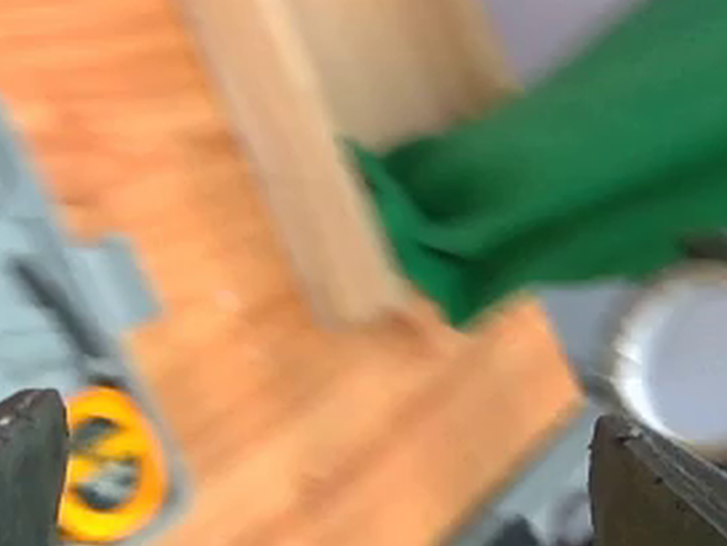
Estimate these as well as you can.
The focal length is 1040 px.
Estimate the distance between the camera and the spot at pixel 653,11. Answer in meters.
0.555 m from the camera.

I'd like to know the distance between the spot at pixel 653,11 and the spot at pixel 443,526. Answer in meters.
Best guess: 0.307 m.

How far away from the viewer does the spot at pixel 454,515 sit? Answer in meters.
I'd estimate 0.614 m.

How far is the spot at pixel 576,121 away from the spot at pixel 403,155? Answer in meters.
Approximately 0.159 m.

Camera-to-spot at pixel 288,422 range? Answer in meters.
Its depth is about 0.536 m.

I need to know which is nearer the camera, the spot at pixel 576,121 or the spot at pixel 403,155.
That's the spot at pixel 576,121.

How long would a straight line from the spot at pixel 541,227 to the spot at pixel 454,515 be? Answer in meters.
Approximately 0.192 m.

